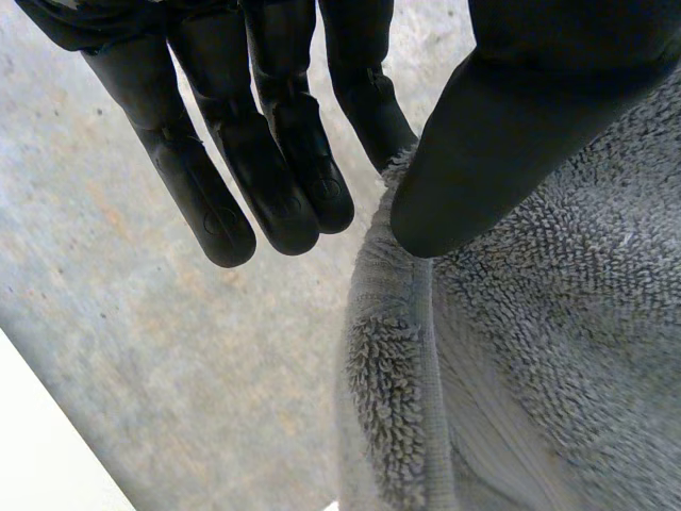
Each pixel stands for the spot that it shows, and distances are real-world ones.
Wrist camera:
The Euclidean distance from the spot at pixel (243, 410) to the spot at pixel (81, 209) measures 40.9 centimetres.
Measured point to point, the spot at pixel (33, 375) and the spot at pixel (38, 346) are 4.2 centimetres apart.
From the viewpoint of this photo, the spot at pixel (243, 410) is 68.0 centimetres away.
